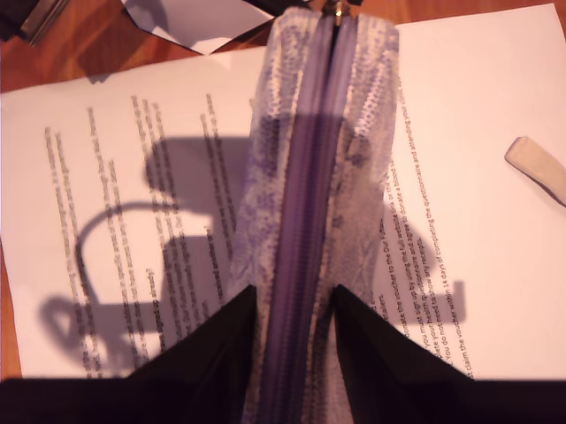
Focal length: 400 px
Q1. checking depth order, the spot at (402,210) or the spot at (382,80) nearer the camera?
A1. The spot at (382,80).

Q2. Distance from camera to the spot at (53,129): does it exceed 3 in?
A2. Yes.

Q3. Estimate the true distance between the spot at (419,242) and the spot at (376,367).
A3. About 5 in.

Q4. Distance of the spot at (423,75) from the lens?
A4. About 8 in.

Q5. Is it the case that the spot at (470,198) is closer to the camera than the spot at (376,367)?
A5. No.

